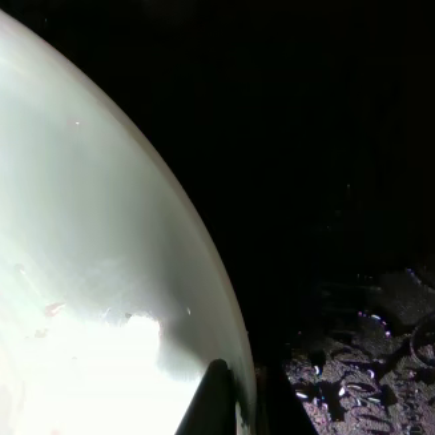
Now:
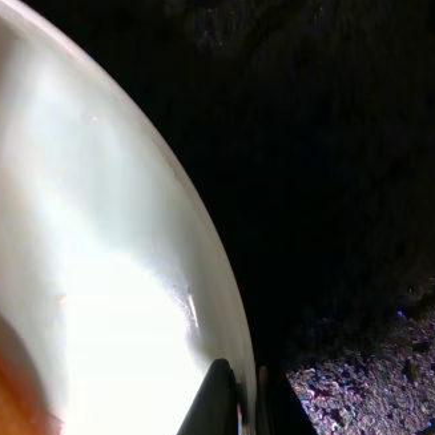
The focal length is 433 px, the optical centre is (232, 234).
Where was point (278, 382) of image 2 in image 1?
on the gripper
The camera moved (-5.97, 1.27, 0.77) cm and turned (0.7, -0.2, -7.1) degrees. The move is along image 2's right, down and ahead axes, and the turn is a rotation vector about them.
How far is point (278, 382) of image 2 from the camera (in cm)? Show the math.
In image 1: it moves with the camera, so can't triangulate
Depth ≈ 7.9 cm
